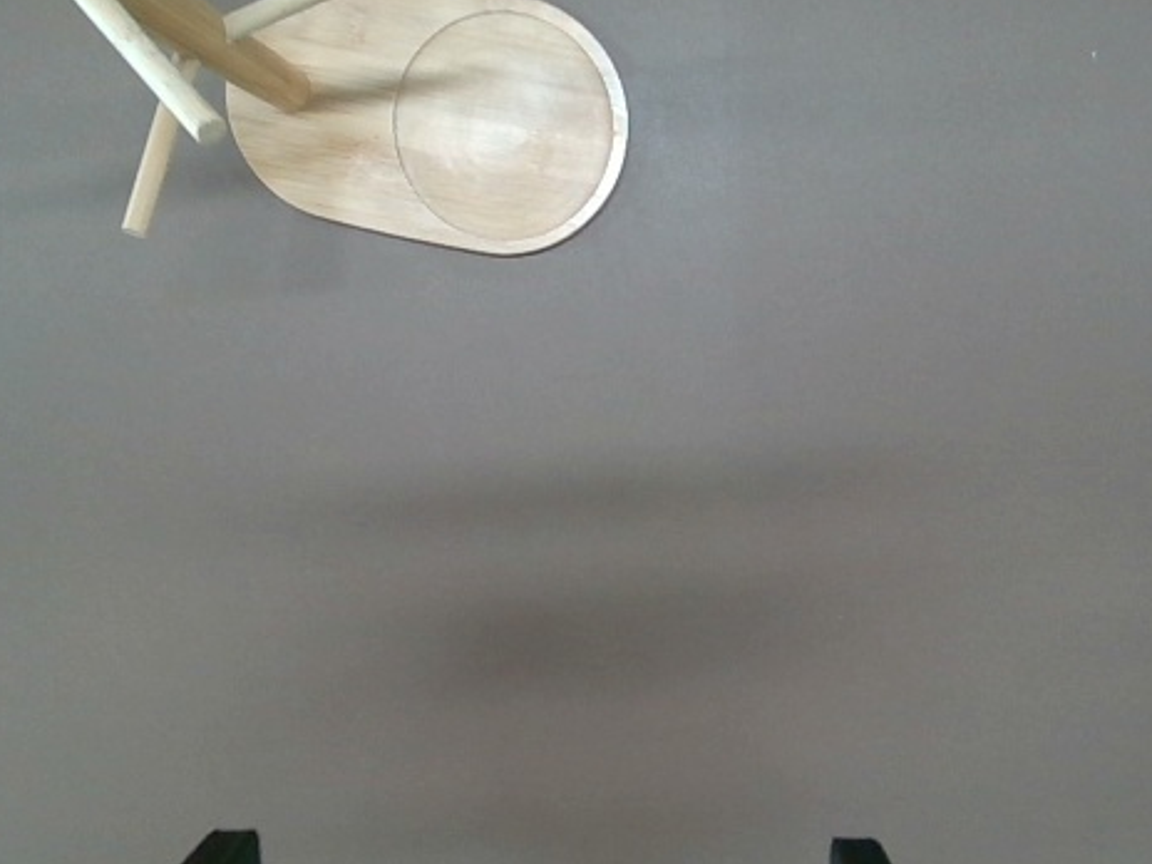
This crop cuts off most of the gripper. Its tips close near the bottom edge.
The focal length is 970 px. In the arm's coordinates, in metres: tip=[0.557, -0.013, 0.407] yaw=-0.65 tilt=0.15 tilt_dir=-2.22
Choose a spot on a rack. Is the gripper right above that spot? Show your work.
Rack: at (428, 130)
Going straight down, the gripper lands at: (592, 427)
Offset right in the image: about -0.085 m
Offset up in the image: about 0.166 m
Image right, in the arm's axes = (cos(yaw), sin(yaw)) = (cos(-0.65), sin(-0.65)) = (0.796, -0.605)
Image up, in the arm's axes = (-sin(yaw), cos(yaw)) = (0.605, 0.796)
Move = offset right * image right + offset up * image up = -0.085 * (0.796, -0.605) + 0.166 * (0.605, 0.796) = (0.033, 0.184) m
Goal = tip + move = (0.557, -0.013) + (0.033, 0.184) = (0.590, 0.171) m
Length of the move = sqrt(0.033^2 + 0.184^2) = 0.187 m
Lined up (within 0.02 m)? 0.187 >= 0.02, so no
